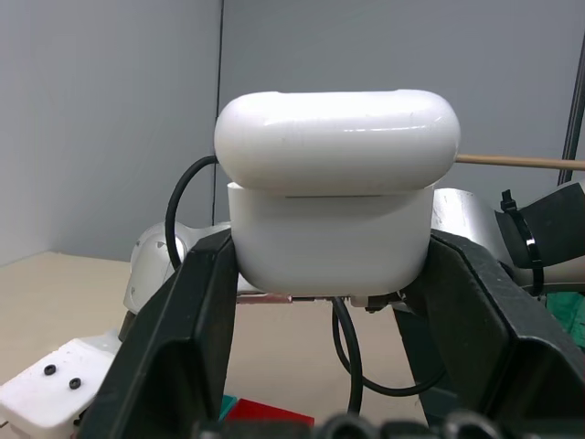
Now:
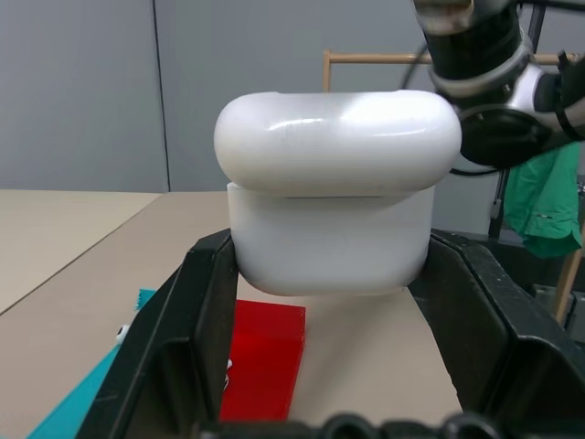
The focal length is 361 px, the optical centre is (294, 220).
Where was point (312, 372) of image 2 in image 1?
out of view
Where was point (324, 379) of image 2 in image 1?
out of view
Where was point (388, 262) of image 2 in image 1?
moved
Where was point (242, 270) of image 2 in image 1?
on the gripper
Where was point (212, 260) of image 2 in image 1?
on the gripper
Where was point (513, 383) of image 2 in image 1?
on the gripper
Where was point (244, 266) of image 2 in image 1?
on the gripper
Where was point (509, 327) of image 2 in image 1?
on the gripper
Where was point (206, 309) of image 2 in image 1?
on the gripper
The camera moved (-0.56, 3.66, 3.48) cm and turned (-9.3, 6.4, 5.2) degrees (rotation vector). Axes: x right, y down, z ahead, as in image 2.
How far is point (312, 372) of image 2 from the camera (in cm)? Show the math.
In image 1: out of view, so can't triangulate
Estimated depth: about 26.4 cm
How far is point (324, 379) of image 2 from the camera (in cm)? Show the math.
In image 1: out of view, so can't triangulate
Estimated depth: about 25.8 cm
